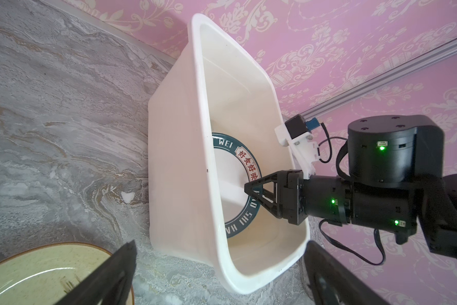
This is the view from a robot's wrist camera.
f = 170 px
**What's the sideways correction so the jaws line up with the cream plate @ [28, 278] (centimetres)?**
left: 21.6 centimetres

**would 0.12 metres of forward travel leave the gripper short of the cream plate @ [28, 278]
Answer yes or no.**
no

